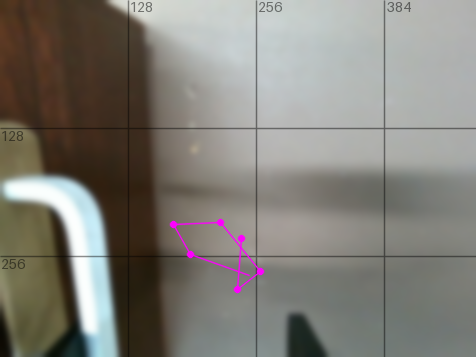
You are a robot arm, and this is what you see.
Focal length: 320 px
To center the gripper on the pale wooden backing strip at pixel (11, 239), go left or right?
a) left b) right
a
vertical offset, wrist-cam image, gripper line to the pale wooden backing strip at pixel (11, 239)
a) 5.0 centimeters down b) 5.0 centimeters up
b
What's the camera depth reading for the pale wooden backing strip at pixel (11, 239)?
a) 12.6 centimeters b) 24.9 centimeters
a
